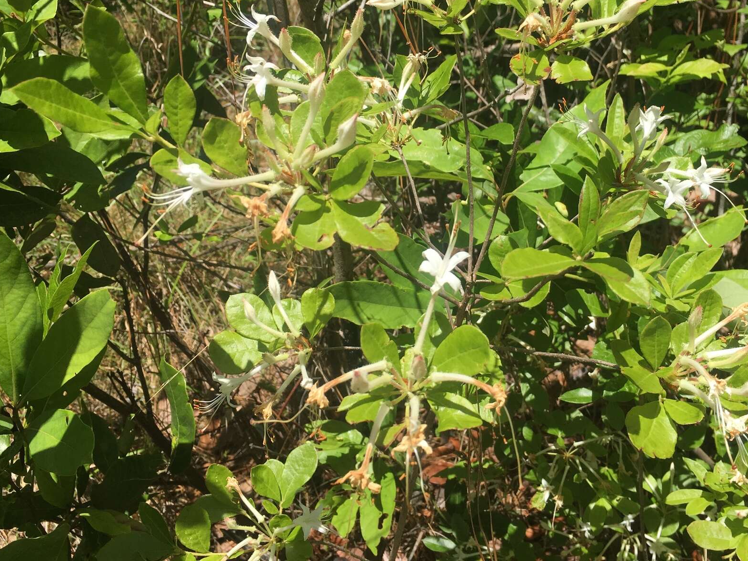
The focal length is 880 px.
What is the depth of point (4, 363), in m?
0.363
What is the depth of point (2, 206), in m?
0.442
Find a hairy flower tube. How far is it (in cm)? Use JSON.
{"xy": [203, 184], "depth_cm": 33.4}
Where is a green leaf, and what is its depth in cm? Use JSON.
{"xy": [3, 306], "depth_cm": 36.2}
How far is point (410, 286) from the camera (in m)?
0.437
